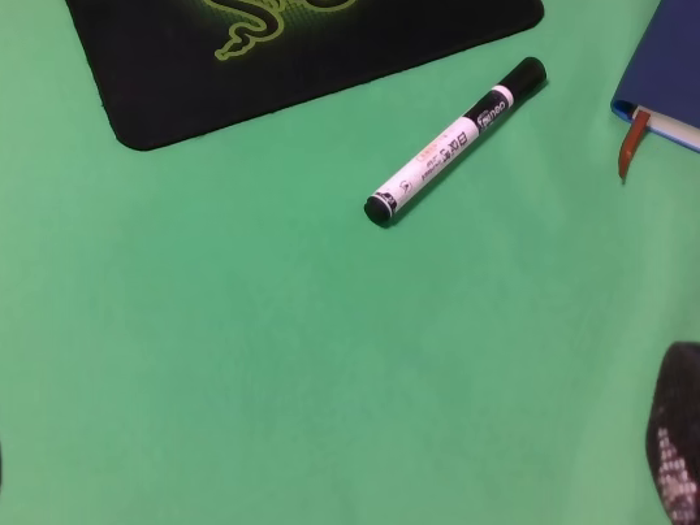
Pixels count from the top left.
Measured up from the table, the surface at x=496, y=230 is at 0.0 cm.
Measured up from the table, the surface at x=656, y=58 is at 1.6 cm.
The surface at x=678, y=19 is 1.7 cm above the table.
